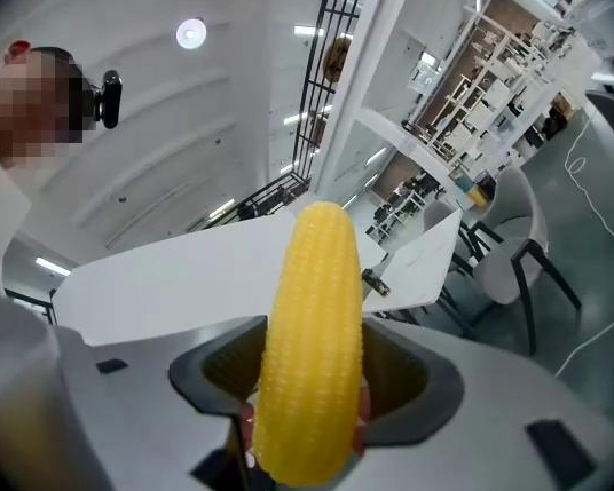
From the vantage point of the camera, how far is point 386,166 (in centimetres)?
613.4

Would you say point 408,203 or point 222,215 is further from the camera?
point 408,203

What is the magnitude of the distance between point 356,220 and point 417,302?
6404 mm

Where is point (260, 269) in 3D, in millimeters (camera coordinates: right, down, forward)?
(-511, 267, 1870)

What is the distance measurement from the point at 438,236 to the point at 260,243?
5.891 feet

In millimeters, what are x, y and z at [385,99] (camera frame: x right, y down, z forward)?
(1783, -3336, 2993)

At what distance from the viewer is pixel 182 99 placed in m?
3.059

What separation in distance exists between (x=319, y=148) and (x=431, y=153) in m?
2.493

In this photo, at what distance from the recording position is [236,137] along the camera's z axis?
17.049 feet

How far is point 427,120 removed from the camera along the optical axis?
4321 millimetres

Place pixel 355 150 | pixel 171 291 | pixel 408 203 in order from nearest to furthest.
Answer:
pixel 171 291
pixel 355 150
pixel 408 203

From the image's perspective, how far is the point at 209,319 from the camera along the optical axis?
149.3 centimetres

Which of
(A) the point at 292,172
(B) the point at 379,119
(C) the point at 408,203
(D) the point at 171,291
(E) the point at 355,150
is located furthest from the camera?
(C) the point at 408,203

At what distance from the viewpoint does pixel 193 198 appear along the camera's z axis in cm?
568.9

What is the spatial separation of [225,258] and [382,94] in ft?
14.098

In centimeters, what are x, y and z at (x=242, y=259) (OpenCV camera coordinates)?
(-73.7, 16.0, 191.1)

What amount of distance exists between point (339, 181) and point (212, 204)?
521.6cm

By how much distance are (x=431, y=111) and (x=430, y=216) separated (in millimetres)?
5850

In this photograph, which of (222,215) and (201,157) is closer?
(222,215)

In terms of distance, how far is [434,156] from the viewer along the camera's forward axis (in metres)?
2.036

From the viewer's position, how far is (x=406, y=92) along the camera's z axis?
3216 mm

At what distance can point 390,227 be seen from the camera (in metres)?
6.440

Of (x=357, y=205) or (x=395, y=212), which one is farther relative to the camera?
(x=357, y=205)
